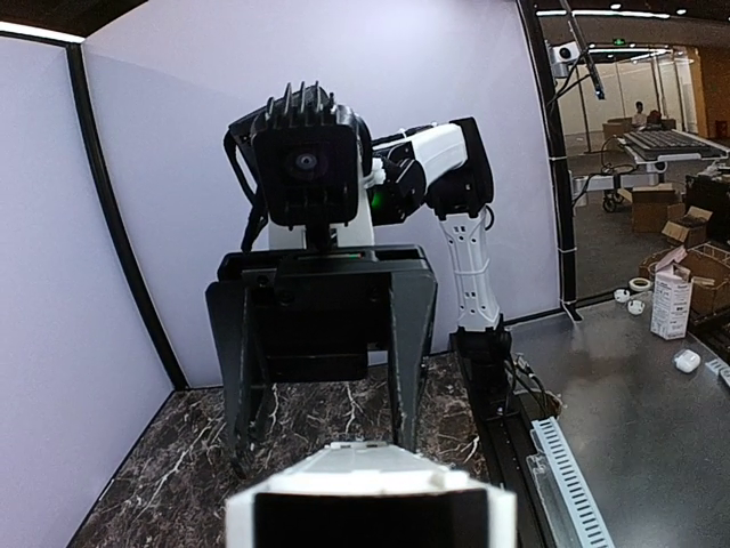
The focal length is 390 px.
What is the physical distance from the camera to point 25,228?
569 mm

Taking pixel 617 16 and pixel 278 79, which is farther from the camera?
pixel 617 16

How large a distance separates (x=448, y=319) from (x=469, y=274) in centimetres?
34.1

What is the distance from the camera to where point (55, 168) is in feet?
2.176

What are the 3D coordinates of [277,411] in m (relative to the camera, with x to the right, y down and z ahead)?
(-0.158, 0.277, 0.756)

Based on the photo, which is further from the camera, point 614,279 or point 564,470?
point 614,279

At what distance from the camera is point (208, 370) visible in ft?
3.234

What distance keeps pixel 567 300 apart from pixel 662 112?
218.59 inches

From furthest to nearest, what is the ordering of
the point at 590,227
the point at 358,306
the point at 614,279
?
the point at 590,227 → the point at 614,279 → the point at 358,306

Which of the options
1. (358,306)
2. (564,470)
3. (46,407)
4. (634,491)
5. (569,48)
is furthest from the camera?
(569,48)

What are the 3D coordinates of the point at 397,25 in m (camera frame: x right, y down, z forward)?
(0.083, -0.492, 0.663)

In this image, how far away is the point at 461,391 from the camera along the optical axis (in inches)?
26.84

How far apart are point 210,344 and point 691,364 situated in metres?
1.071

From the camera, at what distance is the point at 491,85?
69.0 cm

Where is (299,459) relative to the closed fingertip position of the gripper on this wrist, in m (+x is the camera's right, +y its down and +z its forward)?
(-0.098, 0.258, 0.519)

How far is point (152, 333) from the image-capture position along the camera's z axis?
3.053ft

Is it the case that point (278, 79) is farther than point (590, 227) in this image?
No

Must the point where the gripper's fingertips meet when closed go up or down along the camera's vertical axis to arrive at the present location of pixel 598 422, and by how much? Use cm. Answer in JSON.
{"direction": "down", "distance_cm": 17.7}

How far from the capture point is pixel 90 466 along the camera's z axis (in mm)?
597

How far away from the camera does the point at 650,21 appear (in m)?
3.548

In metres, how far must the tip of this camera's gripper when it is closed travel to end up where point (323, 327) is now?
0.106

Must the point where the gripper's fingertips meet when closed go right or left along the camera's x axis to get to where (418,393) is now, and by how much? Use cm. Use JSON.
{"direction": "right", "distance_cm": 2.0}

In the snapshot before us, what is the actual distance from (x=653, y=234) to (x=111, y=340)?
3936mm

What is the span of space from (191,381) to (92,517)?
51.5 centimetres

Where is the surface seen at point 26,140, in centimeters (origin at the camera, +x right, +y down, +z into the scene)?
(-67.9, -27.7, 57.5)

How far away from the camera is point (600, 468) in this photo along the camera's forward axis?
42.5 cm

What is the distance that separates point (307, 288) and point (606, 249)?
344.9 centimetres
